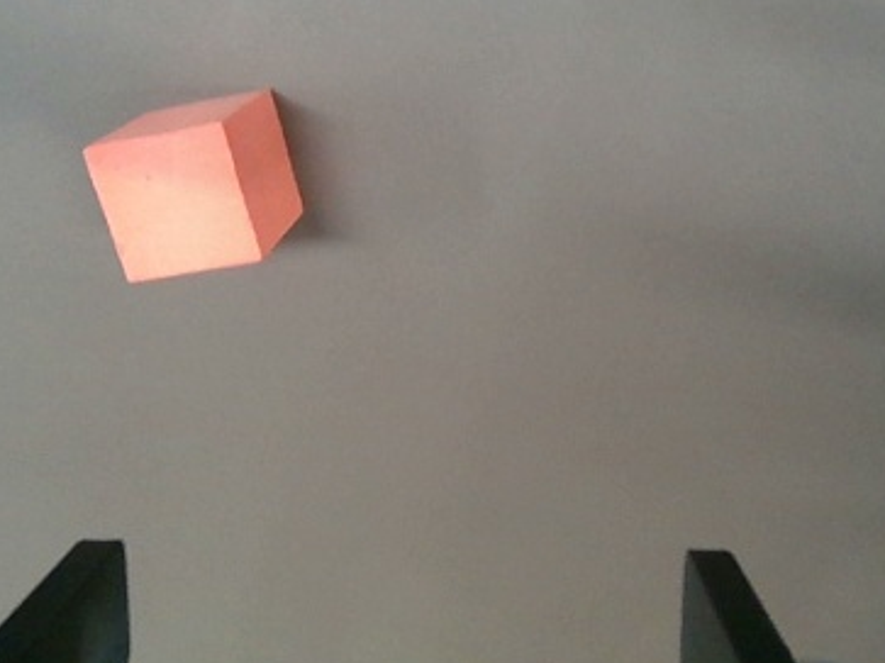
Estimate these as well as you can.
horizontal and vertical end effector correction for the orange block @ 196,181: 9.8 centimeters to the left and 6.6 centimeters up
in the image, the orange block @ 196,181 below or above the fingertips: above
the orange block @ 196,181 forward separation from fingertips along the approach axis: 21.9 centimeters
